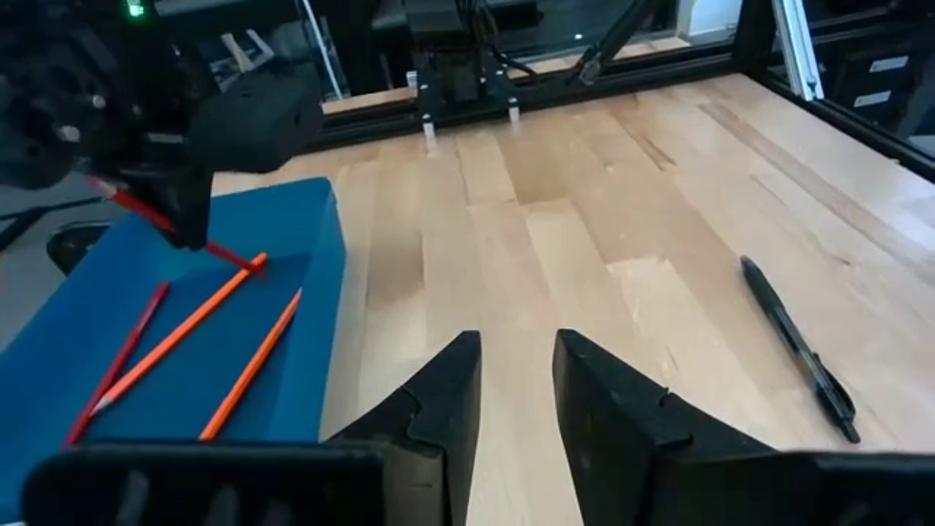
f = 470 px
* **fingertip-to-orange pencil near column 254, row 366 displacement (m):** left: 0.159, down: 0.118, forward: 0.183
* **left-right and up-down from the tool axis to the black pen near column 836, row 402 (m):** right: 0.181, down: 0.095
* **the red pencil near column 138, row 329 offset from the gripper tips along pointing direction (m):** 0.234
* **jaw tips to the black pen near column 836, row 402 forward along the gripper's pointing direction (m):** 0.111
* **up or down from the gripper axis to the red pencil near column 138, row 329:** down
